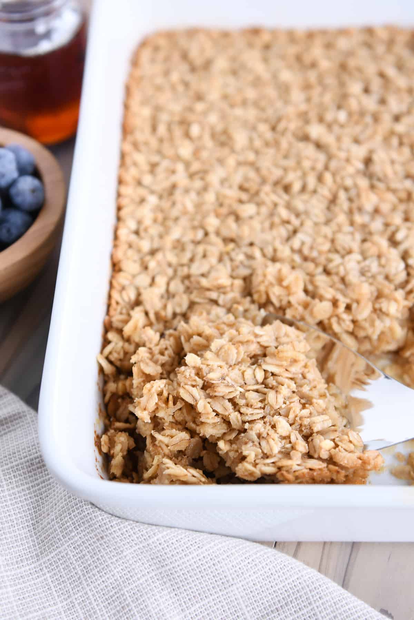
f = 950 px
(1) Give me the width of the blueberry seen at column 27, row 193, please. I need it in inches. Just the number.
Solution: 0.6
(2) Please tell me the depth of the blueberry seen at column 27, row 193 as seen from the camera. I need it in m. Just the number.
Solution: 0.424
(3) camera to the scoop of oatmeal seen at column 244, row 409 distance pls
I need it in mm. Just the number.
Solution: 362
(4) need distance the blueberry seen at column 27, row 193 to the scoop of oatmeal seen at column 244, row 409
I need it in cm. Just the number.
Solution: 14.4
